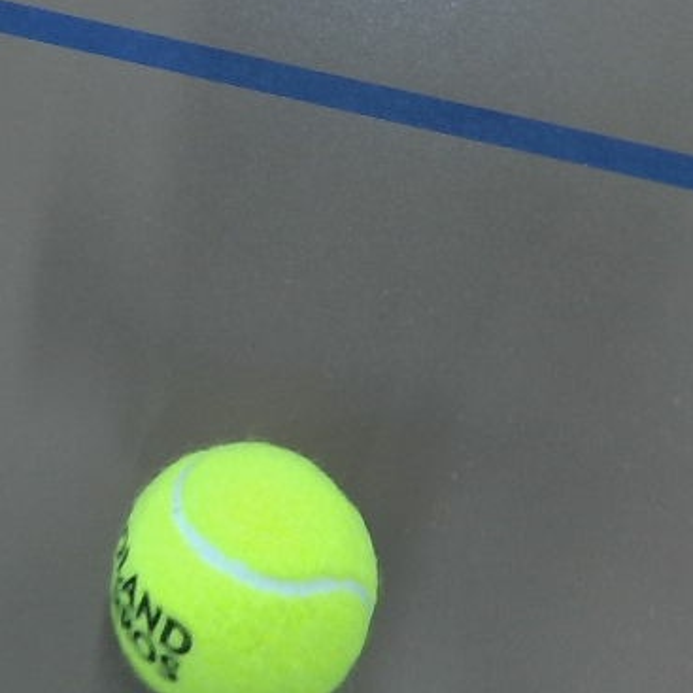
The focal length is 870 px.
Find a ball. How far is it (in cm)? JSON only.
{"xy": [244, 588], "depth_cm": 20.3}
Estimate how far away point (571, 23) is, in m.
0.271
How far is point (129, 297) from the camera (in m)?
0.274
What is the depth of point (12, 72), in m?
0.276
